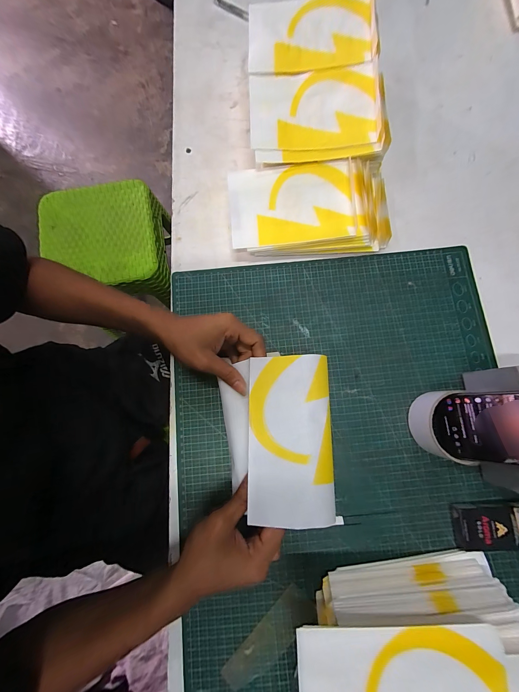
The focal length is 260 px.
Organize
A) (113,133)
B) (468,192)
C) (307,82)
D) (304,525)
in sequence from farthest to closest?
(113,133) → (468,192) → (307,82) → (304,525)

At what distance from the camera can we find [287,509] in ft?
0.847

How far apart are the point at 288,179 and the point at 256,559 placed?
0.462 m

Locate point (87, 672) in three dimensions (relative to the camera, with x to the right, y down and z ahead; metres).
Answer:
(-0.167, 0.316, 0.254)

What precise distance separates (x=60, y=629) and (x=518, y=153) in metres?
0.917

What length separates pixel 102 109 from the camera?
1292 millimetres

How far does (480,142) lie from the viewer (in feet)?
1.452

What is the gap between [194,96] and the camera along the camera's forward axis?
0.464 m

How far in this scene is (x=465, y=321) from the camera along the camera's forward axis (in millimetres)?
379

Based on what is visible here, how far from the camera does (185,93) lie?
46.8 cm

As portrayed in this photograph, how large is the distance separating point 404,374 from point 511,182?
379mm

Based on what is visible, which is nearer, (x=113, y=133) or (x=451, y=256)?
(x=451, y=256)

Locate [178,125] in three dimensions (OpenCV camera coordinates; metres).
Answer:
(-0.140, -0.382, 0.453)

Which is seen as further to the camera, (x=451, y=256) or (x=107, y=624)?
(x=451, y=256)

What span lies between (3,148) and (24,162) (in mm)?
207

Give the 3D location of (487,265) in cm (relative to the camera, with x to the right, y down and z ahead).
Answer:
(34.8, -12.3, 40.0)

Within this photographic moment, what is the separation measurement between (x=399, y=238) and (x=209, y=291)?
30.2 cm

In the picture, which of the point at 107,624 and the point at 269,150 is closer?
the point at 107,624

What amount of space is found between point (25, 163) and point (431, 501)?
198.4 centimetres

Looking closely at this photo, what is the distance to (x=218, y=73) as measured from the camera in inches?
18.50

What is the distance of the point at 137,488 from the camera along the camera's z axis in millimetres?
436

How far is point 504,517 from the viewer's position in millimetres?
315

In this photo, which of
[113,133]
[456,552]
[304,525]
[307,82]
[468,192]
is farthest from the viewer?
[113,133]
